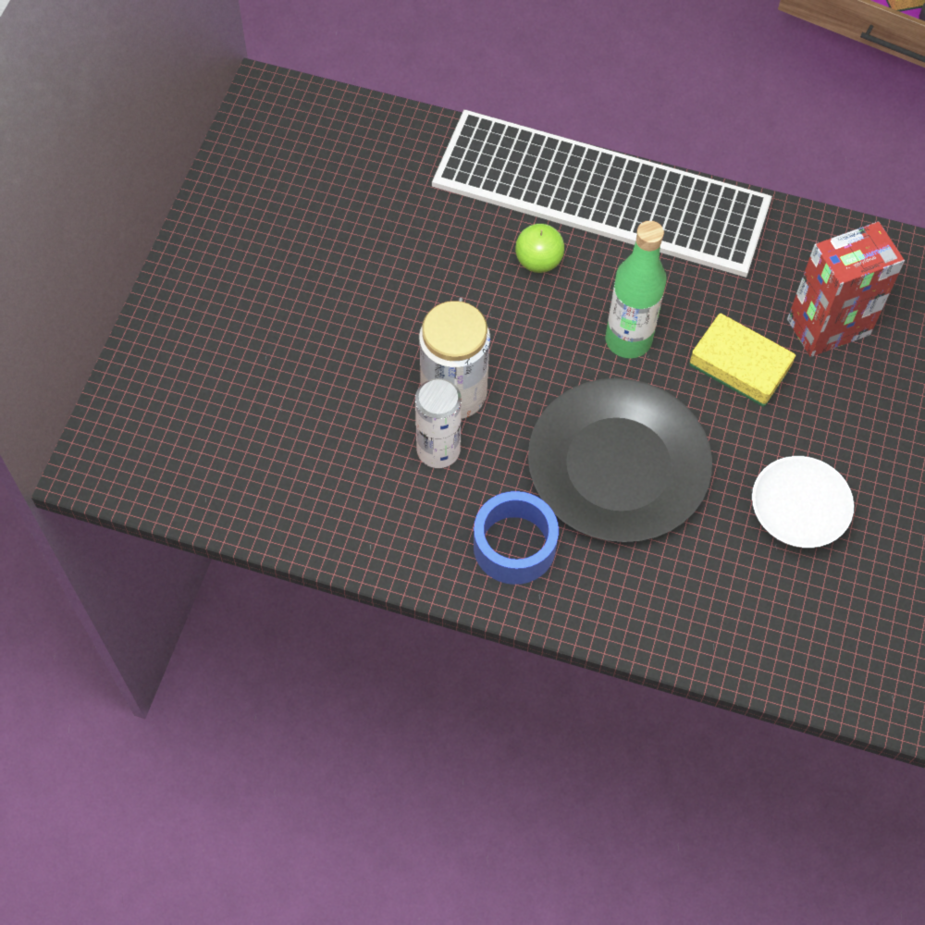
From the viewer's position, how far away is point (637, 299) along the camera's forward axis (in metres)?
1.851

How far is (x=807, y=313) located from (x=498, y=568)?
514mm

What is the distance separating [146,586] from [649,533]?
0.923 m

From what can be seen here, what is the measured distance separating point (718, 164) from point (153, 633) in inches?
58.57

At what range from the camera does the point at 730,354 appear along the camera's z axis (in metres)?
1.937

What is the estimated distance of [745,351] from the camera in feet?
6.364

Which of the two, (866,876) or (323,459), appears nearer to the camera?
(323,459)

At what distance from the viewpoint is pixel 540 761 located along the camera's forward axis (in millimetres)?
2586

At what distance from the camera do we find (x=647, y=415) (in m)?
1.925

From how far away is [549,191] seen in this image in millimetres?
2068

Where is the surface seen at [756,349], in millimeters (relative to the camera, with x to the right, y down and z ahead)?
(366, -141, 1941)

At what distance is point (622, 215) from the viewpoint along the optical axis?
6.743 ft

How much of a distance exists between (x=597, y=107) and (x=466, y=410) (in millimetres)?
1495

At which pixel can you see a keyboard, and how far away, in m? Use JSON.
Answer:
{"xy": [602, 191], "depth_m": 2.068}

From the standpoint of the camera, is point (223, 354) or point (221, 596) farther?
point (221, 596)

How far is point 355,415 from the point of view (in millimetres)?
1929

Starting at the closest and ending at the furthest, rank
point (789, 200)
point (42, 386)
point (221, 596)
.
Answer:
1. point (42, 386)
2. point (789, 200)
3. point (221, 596)

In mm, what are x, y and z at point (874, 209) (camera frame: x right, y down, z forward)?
(822, -505, 3107)
